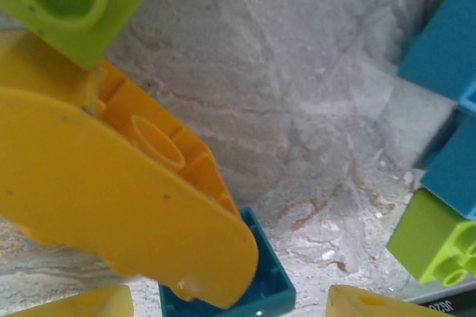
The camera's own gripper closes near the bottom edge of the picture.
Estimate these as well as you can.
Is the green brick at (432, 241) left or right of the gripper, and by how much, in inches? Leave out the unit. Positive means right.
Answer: 2.9
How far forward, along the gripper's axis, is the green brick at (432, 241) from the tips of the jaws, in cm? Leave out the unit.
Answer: 2.4
